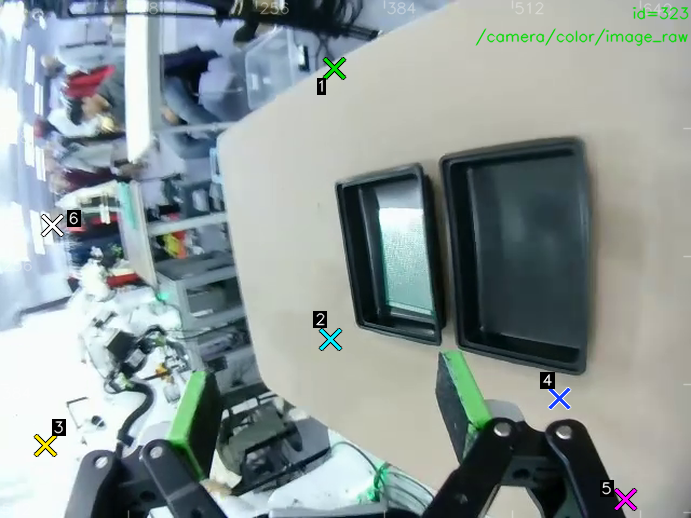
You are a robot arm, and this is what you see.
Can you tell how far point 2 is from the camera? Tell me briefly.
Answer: It's 62.3 cm away.
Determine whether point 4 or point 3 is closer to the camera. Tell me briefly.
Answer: Point 4 is nearer.
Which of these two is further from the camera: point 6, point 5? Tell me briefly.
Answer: Probably point 6.
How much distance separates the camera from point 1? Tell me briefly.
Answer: Depth: 47.1 cm.
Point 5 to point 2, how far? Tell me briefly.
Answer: Best guess: 48.2 cm.
